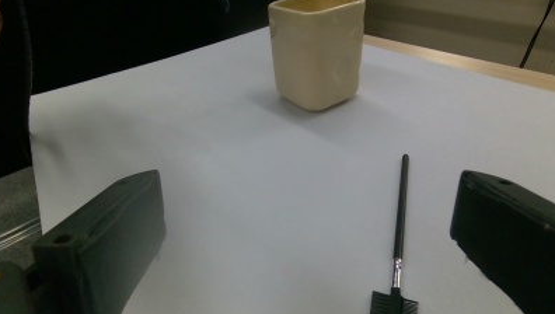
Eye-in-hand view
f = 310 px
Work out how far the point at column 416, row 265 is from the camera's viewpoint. 8 in
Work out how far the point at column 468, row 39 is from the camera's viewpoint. 51 in
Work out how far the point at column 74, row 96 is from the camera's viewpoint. 18 in
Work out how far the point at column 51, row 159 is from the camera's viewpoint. 13 in
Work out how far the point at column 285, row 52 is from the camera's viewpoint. 13 in
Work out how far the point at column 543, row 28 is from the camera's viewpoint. 44 in
